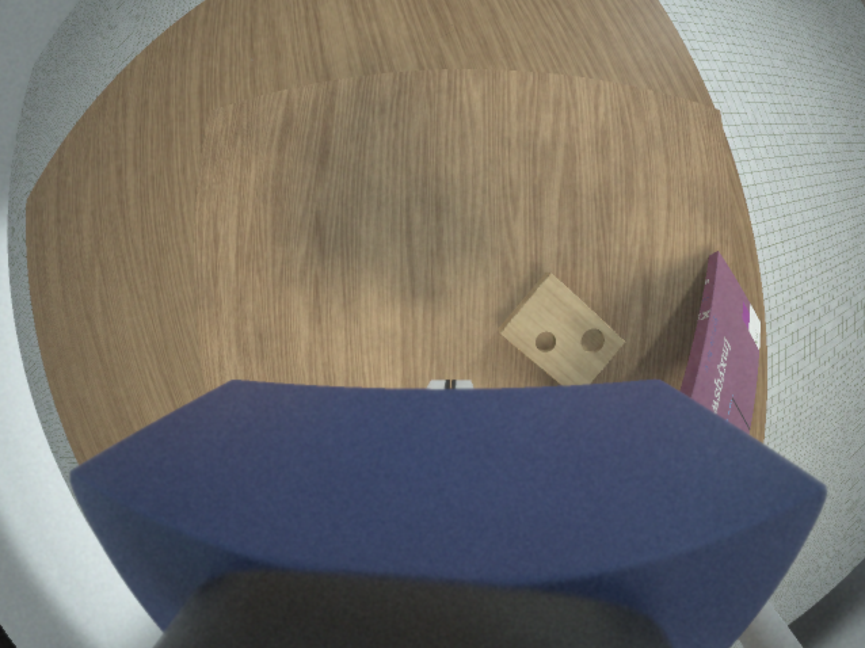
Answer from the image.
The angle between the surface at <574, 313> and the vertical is 90°.
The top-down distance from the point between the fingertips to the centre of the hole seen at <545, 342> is 6 cm.
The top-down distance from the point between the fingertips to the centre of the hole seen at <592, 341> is 9 cm.
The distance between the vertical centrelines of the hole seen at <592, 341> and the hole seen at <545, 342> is 3 cm.
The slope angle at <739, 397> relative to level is 37°.
